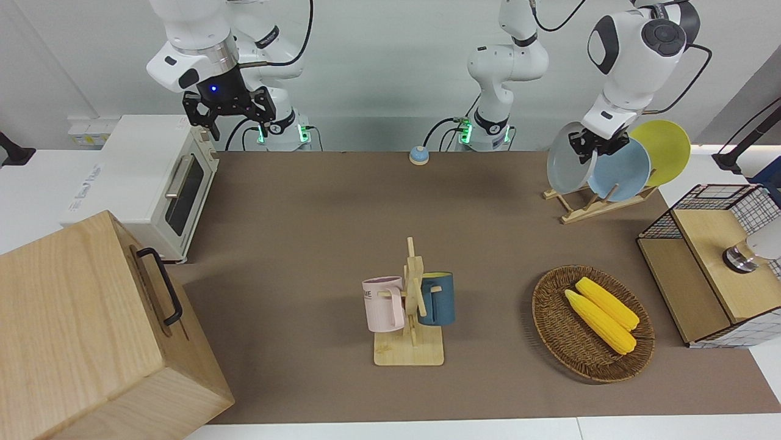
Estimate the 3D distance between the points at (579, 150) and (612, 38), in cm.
26.3
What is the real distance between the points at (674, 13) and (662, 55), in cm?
13.6
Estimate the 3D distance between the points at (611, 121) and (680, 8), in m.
0.222
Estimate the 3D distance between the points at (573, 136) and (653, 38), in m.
0.268
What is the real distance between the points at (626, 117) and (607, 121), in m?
0.033
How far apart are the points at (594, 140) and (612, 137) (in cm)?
4.4
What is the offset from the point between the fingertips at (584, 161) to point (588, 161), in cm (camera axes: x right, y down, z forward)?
0.3, 0.2, -1.1
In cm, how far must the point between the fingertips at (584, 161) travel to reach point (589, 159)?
1.2
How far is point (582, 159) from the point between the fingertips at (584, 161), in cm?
2.4
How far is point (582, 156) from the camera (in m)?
0.911
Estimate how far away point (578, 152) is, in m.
0.886
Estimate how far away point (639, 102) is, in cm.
70.1
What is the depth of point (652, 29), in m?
0.620
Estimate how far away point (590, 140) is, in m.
0.848
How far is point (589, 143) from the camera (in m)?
0.860
